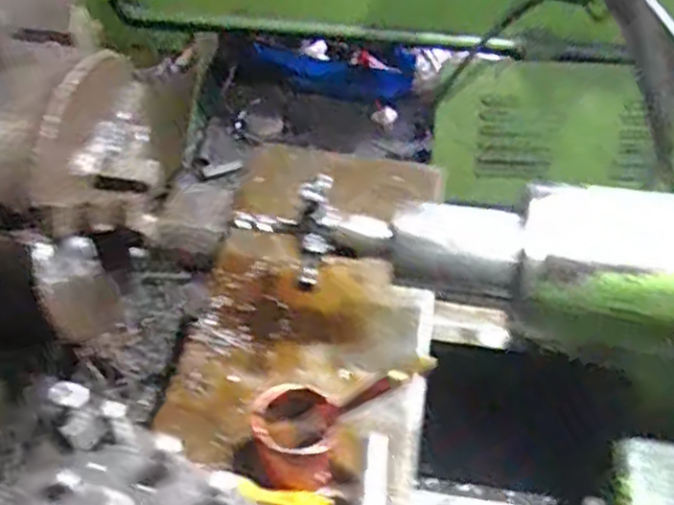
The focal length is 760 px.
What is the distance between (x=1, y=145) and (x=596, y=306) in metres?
0.420

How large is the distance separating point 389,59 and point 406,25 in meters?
0.223

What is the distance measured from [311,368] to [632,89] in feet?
3.845

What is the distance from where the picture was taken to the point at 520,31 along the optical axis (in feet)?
4.969

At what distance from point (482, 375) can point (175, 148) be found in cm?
105.7

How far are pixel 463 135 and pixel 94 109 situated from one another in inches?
46.11

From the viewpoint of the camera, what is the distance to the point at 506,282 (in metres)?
0.563

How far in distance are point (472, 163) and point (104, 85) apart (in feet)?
3.942

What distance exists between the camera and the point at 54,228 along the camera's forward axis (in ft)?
1.773

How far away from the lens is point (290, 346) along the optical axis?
679mm

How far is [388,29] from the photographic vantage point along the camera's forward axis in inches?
65.88

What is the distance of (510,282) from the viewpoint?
0.562 metres

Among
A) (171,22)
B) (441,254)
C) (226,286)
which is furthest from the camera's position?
(171,22)

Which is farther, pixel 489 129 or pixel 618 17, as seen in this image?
pixel 489 129

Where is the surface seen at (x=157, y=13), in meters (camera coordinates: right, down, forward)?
(-0.367, -0.489, 1.600)

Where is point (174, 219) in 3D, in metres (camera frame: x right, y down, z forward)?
(-0.179, -0.036, 0.859)

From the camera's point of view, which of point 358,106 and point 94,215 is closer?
point 94,215

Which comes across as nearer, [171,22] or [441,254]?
[441,254]

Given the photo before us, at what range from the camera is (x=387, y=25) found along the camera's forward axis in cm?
166.7

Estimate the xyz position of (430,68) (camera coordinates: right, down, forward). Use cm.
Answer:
(23.5, -45.8, 191.1)

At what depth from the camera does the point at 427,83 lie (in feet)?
6.389

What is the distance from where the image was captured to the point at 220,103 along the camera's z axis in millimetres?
1902

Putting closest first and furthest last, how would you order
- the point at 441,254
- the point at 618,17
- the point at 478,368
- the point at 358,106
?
the point at 441,254, the point at 478,368, the point at 618,17, the point at 358,106
